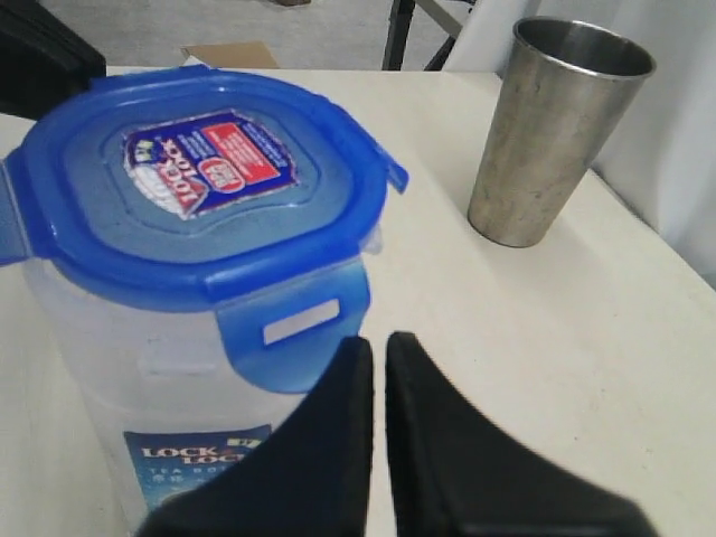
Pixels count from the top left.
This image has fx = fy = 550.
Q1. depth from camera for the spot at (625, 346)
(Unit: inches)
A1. roughly 14.2 inches

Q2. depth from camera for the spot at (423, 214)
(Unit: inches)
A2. roughly 16.9 inches

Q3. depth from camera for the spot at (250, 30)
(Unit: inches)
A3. roughly 85.5 inches

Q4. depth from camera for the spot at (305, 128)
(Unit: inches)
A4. roughly 6.1 inches

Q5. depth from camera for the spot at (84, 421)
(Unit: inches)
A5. roughly 10.5 inches

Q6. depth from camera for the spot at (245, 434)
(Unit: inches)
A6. roughly 5.9 inches

